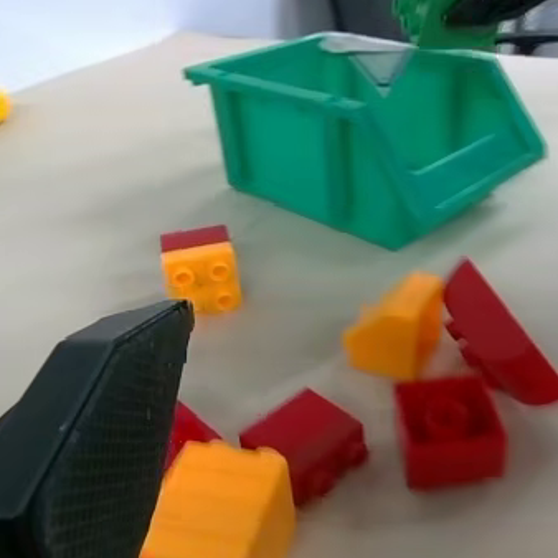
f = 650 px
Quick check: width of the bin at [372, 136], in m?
Roughly 0.184 m.
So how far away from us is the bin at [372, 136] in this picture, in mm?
Roughly 322 mm.
